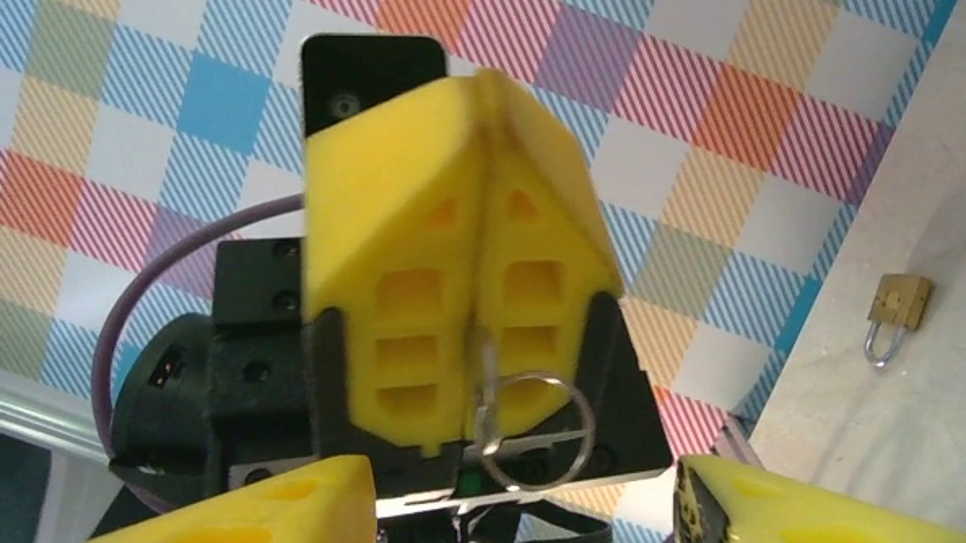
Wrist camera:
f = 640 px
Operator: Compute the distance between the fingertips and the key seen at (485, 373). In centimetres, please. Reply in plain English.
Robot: Something like 1.9 cm.
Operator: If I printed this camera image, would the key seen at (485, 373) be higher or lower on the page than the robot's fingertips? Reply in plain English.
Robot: In the camera image, the key seen at (485, 373) appears higher than the robot's fingertips.
